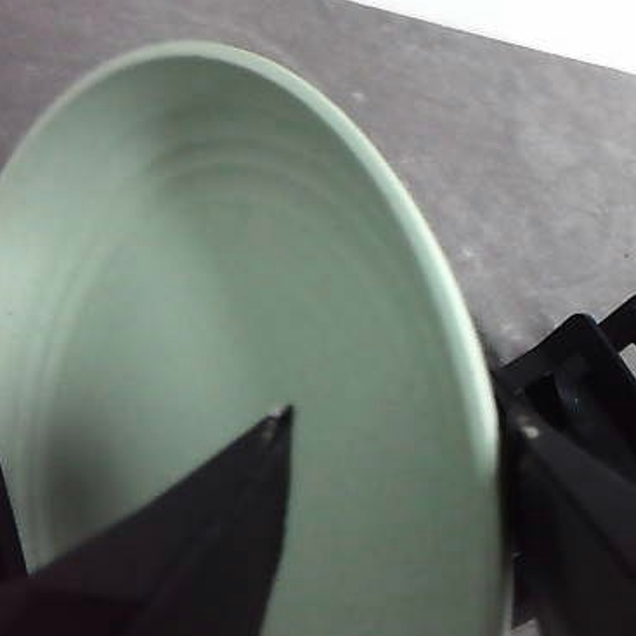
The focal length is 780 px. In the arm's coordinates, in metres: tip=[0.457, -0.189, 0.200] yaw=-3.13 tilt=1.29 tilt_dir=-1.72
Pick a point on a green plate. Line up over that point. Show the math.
Green plate: pixel (200, 255)
Going straight down, the gripper lands at: (293, 557)
Offset right in the image ≈ -0.035 m
Offset up in the image ≈ 0.071 m
Image right, in the arm's axes = (cos(yaw), sin(yaw)) = (cos(-3.13), sin(-3.13)) = (-1.000, -0.012)
Image up, in the arm's axes = (-sin(yaw), cos(yaw)) = (0.012, -1.000)
Move = offset right × image right + offset up × image up = -0.035 × (-1.000, -0.012) + 0.071 × (0.012, -1.000) = (0.036, -0.071) m
New position = tip + move = (0.457, -0.189) + (0.036, -0.071) = (0.493, -0.260) m
Distance to move = √(0.036² + (-0.071)²) = 0.080 m
Lined up to begin with (within 0.02 m)? 0.080 ≥ 0.02, so no
